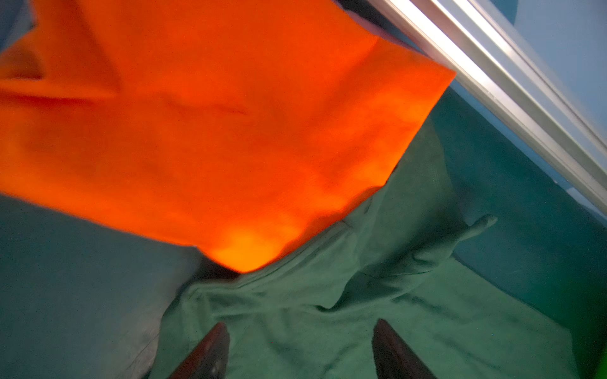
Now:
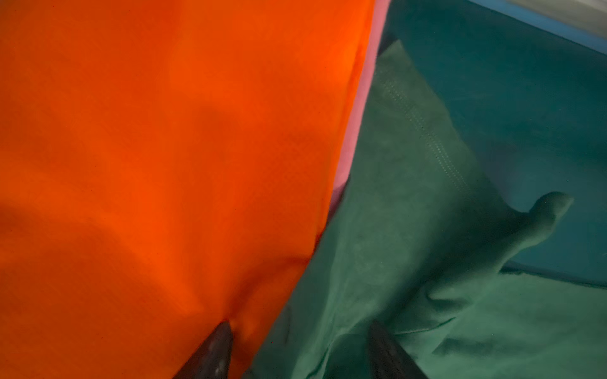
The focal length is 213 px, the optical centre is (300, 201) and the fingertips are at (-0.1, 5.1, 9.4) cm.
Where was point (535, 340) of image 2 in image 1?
[465, 316]
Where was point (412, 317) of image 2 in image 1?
[402, 266]
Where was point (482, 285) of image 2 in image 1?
[444, 256]
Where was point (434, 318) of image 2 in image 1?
[416, 269]
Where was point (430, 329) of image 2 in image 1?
[413, 274]
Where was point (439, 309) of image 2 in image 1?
[419, 264]
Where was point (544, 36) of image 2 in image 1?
[498, 134]
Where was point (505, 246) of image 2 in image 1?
[459, 235]
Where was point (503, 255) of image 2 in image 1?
[457, 239]
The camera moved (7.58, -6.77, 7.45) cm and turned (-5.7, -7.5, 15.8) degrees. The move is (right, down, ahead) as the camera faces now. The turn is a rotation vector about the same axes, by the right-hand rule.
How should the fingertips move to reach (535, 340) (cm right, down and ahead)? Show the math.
Match in image 1: (465, 316)
Lens distortion: small
Without the rotation = (465, 316) rotated by (5.7, 7.5, -15.8) degrees = (533, 246)
Shift in y = 246 - 340 = -94 px
Pixels from centre = 246 - 201 = 45 px
Depth = (focal length * move down - pixels from centre * move ahead) / shift = (213 * (-6.77) - 45 * 7.45) / (-94) = (-1442.01 - 335.25) / (-94) = -1777.26 / (-94) = 18.9 cm
Right of the camera ~ 21.0 cm
Down from the camera ~ 11.6 cm
Offset = (right, down, depth) - fingertips = (21.0, 11.6, 18.9) - (-0.1, 5.1, 9.4) = (21.1, 6.5, 9.5) cm
Between the fingers? no
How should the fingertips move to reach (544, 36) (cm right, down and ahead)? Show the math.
Match in image 1: (498, 134)
Lens distortion: small, but non-square pixels can throw off triangulation
Depth by eye ~ 15.8 cm
Right of the camera ~ 18.1 cm
Down from the camera ~ -11.5 cm
Offset = (right, down, depth) - fingertips = (18.1, -11.5, 15.8) - (-0.1, 5.1, 9.4) = (18.2, -16.6, 6.4) cm
Between the fingers? no
